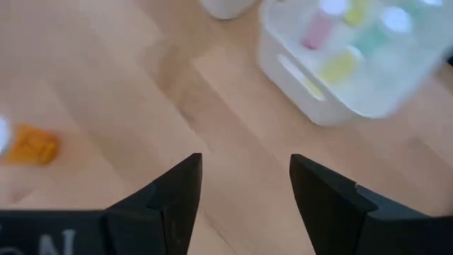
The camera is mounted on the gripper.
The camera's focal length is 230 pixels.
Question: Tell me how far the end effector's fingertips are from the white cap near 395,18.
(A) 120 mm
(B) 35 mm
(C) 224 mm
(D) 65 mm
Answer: C

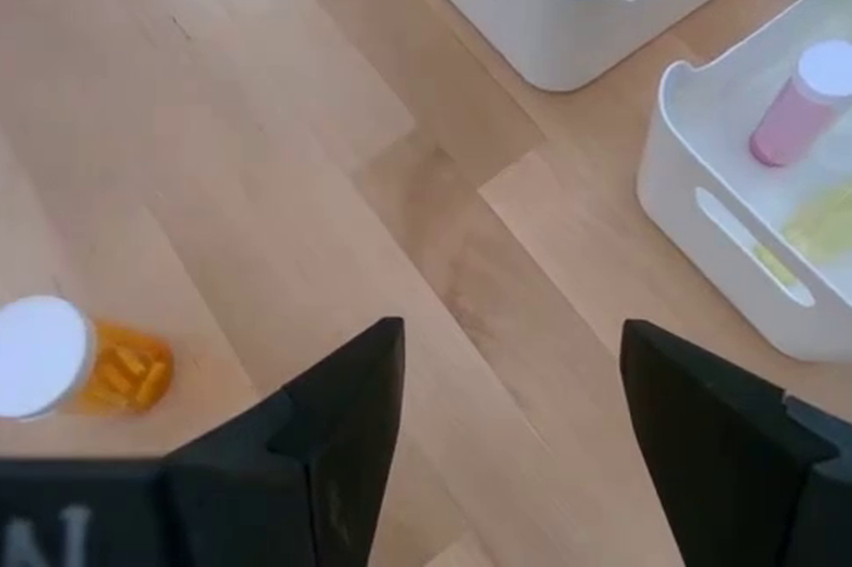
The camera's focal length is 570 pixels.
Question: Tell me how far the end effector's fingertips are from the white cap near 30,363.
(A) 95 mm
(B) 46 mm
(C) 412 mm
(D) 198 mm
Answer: D

